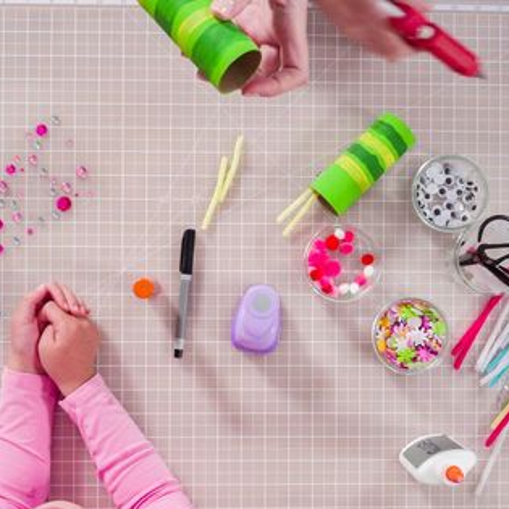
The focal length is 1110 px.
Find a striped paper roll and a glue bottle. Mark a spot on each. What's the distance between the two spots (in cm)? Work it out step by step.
Striped paper roll: at (364, 164), depth ≈ 119.6 cm
Glue bottle: at (438, 461), depth ≈ 118.6 cm
Offset in the image plane ≈ 32.7 cm
Depth offset = 119.6 - 118.6 = 1.0 cm
Distance = √(offset in the image plane² + depth offset²) = √(32.7² + 1.0²) = 32.7 cm
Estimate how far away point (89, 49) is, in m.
1.229
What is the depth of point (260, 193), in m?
1.240
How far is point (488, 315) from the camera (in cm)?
124.8
